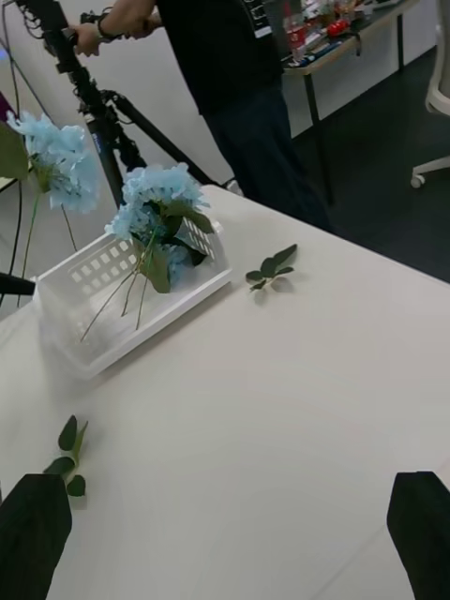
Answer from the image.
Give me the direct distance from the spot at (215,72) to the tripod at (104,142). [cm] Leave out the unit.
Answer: 38.3
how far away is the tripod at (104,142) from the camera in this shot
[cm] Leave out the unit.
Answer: 109.7
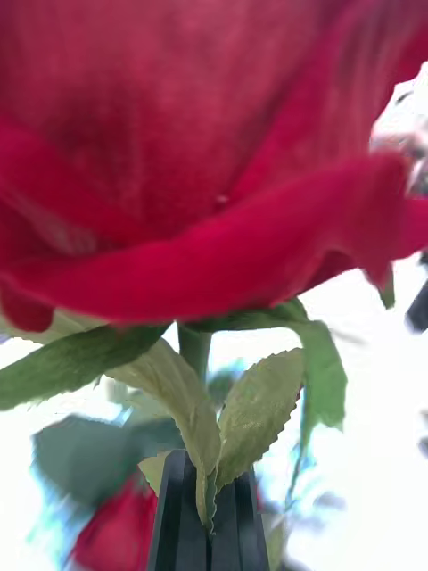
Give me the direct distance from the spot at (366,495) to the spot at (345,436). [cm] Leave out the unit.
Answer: 7.5
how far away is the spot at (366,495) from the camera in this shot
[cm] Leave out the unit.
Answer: 39.6
